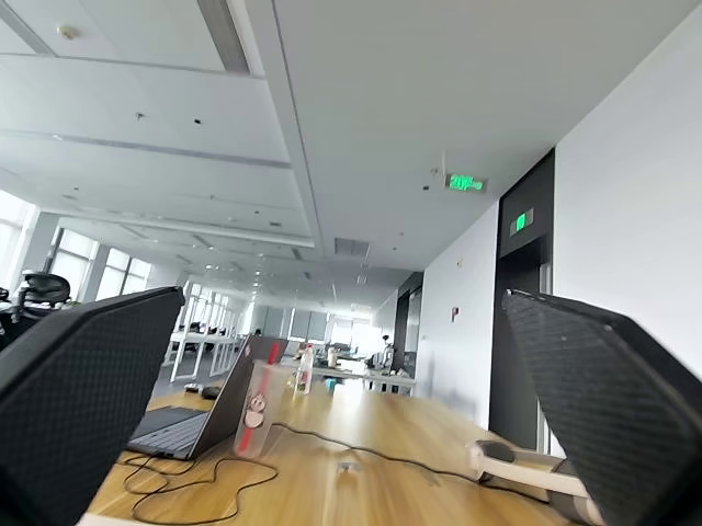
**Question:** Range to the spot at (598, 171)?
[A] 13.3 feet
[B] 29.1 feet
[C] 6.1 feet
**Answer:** C

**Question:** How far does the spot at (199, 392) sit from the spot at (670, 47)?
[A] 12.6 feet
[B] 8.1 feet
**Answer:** B

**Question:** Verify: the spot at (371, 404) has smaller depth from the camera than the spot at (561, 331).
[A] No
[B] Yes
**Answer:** A

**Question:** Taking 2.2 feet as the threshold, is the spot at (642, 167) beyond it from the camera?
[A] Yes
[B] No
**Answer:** A

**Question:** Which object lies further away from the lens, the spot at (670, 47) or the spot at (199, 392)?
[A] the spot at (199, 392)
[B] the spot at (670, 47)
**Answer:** B

